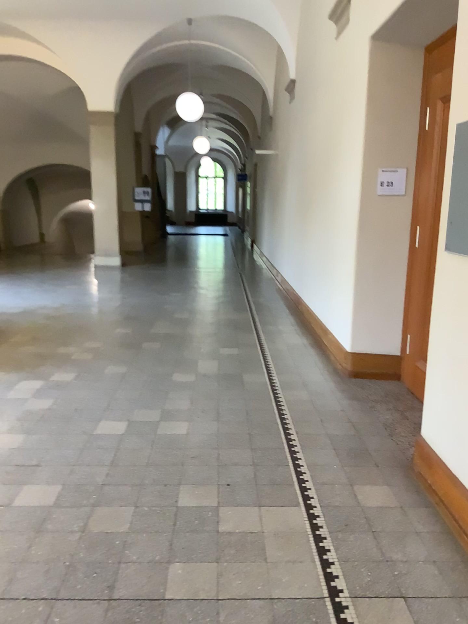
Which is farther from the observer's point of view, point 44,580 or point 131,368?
point 131,368

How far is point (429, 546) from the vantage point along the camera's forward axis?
7.29 feet

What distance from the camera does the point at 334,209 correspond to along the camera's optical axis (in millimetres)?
4730

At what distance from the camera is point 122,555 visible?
2135 millimetres

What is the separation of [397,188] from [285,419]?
6.79 feet

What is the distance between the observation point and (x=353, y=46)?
4.19 meters

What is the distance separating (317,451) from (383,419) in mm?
695

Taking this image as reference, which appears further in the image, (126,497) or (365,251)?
(365,251)

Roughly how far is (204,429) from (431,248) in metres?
2.06

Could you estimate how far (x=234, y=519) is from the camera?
239 cm

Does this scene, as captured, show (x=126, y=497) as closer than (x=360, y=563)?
No

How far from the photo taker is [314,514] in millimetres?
2438

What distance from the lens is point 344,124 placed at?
4.51 metres

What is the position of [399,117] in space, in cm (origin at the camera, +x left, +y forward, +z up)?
(-131, 406, 147)

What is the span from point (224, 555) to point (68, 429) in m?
1.55

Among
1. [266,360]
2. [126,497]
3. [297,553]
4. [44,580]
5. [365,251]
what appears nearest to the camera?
[44,580]

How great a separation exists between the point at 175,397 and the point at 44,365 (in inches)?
53.4

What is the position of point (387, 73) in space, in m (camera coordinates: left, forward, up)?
(-1.19, 4.00, 1.79)

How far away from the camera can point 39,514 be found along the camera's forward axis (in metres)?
2.40

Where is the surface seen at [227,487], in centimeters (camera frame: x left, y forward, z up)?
(3, 267, -94)

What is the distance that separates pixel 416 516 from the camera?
244 centimetres

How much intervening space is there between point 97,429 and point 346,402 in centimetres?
178

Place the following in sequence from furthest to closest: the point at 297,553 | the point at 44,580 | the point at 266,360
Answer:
the point at 266,360 > the point at 297,553 > the point at 44,580
